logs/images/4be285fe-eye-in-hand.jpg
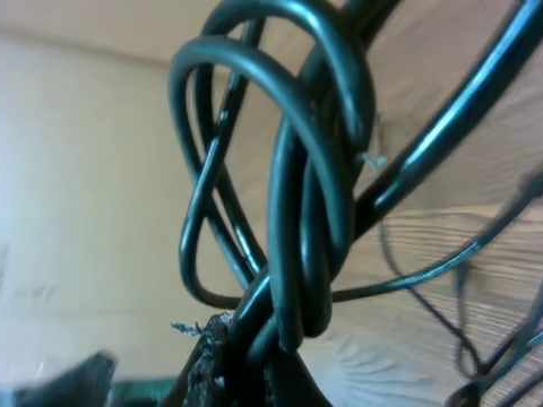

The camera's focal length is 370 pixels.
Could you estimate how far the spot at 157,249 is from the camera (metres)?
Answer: Approximately 0.905 m
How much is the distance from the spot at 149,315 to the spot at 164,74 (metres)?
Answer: Approximately 0.620 m
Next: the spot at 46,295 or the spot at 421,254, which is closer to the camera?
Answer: The spot at 421,254
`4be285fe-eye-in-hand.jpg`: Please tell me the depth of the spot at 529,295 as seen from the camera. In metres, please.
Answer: Approximately 0.279 m
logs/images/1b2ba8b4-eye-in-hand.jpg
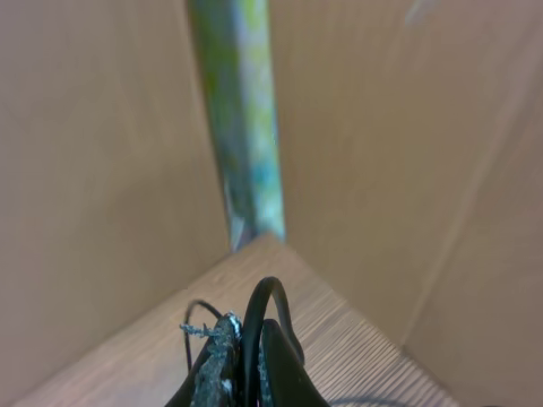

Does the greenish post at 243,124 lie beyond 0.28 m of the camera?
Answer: Yes
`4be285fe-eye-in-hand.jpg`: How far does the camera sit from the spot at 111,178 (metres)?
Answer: Approximately 0.883 m
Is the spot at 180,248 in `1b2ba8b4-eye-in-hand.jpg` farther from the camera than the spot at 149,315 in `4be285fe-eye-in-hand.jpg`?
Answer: No
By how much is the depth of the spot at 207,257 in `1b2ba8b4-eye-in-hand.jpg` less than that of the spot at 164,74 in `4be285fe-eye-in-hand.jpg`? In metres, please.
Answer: 0.429 m
